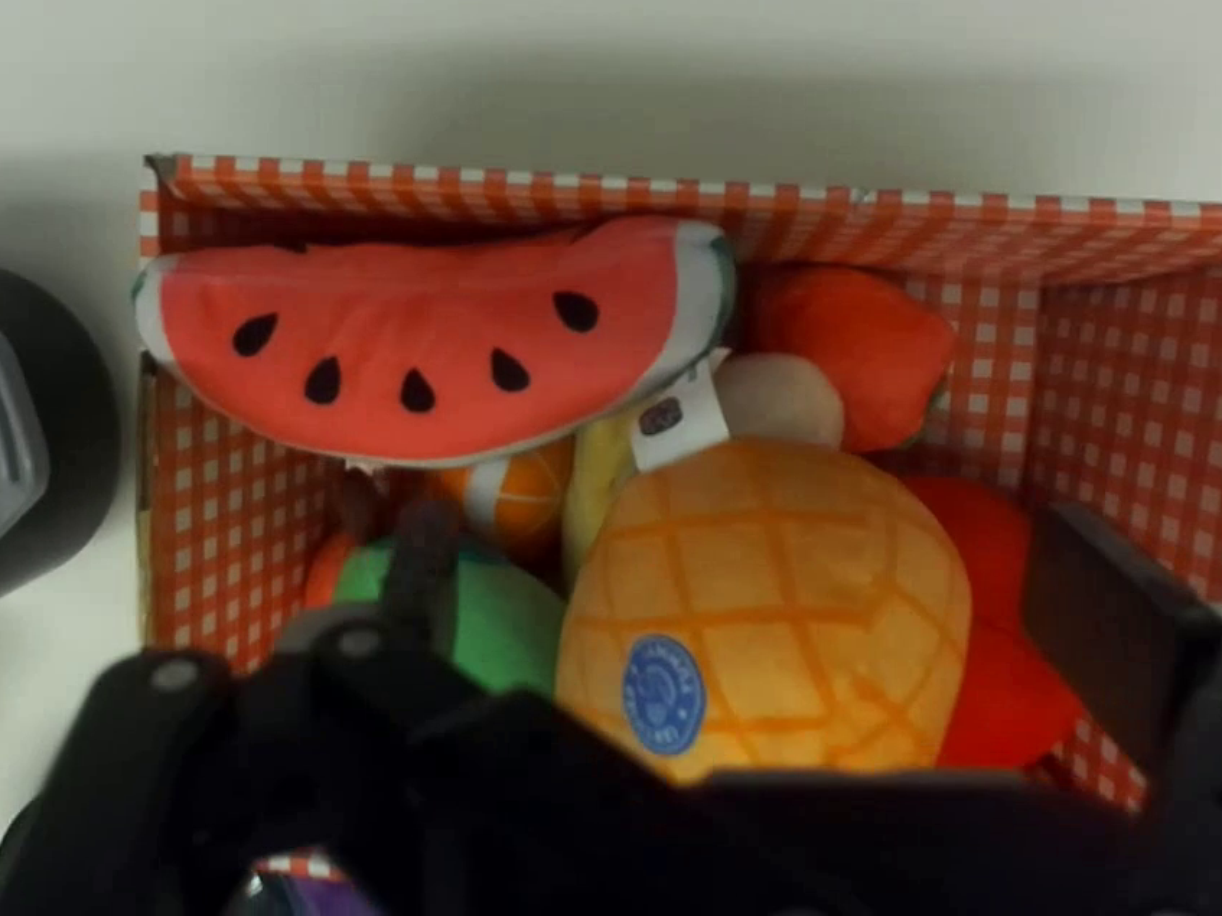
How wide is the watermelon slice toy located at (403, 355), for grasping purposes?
5.1 centimeters
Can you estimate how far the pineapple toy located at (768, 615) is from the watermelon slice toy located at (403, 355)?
10.4 centimeters
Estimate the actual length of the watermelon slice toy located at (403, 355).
12.5 centimeters
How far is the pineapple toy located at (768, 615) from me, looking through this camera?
18.4 centimeters
